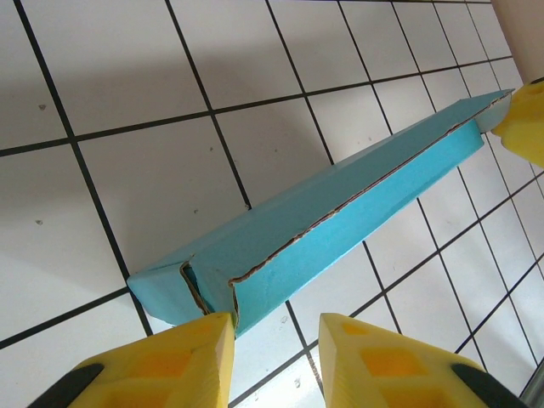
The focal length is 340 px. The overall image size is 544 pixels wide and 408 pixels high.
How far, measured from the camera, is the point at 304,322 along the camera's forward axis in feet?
0.876

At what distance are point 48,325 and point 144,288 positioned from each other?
6.2cm

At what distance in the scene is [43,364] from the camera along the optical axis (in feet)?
0.593

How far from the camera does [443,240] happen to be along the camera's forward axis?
37.7 centimetres

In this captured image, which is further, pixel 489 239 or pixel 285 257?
pixel 489 239

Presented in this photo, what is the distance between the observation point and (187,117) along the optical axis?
0.827 feet

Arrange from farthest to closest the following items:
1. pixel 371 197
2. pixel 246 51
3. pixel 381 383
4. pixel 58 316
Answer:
pixel 246 51
pixel 58 316
pixel 371 197
pixel 381 383

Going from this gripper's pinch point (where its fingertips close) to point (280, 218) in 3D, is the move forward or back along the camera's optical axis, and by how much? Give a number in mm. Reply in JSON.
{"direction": "forward", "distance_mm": 34}

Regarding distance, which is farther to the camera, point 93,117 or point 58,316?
point 93,117

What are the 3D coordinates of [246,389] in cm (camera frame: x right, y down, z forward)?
(-1.7, 12.8, 23.3)

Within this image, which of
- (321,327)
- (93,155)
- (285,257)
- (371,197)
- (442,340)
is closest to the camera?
(321,327)

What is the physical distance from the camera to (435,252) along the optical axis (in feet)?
1.201

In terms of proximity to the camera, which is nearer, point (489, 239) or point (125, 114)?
point (125, 114)

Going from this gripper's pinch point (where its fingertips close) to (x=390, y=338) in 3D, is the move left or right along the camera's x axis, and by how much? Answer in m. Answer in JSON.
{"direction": "right", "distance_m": 0.025}

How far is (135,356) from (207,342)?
0.015m

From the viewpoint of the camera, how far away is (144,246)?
219mm

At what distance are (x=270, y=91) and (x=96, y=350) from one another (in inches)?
9.26

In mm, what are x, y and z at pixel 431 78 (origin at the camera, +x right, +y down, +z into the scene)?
(209, -165, 433)

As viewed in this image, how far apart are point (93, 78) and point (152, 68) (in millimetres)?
42

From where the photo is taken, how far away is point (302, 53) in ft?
1.069

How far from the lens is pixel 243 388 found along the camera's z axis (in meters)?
0.232

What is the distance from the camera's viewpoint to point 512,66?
0.568 meters

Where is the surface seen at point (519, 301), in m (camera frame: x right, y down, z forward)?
(0.324, 0.124, 0.432)

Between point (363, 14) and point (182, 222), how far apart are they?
327 mm

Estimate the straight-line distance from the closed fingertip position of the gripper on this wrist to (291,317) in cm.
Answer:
17.6

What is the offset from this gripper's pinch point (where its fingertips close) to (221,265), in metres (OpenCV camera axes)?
(-0.017, -0.015, 0.015)

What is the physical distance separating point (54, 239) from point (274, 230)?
148 millimetres
